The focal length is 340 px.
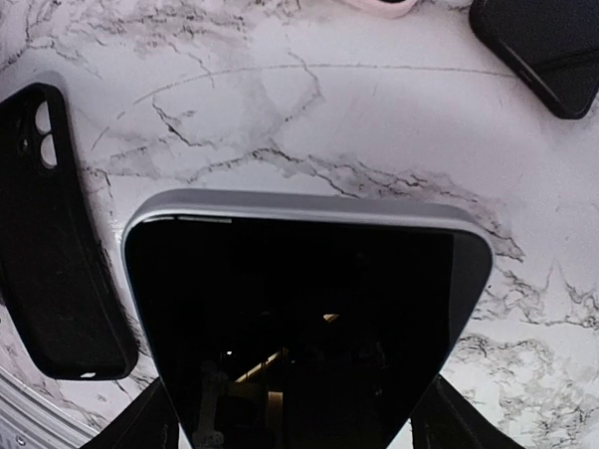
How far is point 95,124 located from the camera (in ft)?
0.430

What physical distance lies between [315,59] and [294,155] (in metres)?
0.040

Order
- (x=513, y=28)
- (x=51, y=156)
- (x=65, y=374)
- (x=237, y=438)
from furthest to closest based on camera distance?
(x=65, y=374) → (x=51, y=156) → (x=513, y=28) → (x=237, y=438)

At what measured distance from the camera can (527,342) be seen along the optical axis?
154mm

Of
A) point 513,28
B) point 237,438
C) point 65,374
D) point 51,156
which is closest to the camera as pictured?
point 237,438

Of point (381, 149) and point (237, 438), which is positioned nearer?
point (237, 438)

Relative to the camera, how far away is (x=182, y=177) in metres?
0.136

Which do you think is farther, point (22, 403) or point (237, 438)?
point (22, 403)

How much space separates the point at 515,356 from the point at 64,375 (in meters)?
0.258

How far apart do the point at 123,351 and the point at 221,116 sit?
0.396 ft

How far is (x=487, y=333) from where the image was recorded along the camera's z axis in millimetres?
151

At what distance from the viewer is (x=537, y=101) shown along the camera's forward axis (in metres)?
0.128

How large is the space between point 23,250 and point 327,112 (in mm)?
168

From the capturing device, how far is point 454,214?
5.9 cm

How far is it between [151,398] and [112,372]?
0.103 meters

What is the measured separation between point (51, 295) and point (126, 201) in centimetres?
7.3

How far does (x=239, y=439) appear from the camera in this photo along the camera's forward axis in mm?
88

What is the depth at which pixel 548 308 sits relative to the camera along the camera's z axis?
0.490ft

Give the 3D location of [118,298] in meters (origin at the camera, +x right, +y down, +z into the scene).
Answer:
(-0.087, 0.036, 0.148)

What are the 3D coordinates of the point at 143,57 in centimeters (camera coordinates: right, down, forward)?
(-6.7, -7.2, 12.5)

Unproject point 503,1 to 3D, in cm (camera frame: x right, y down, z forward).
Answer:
(9.1, -9.7, 11.0)

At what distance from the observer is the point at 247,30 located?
12.4 cm
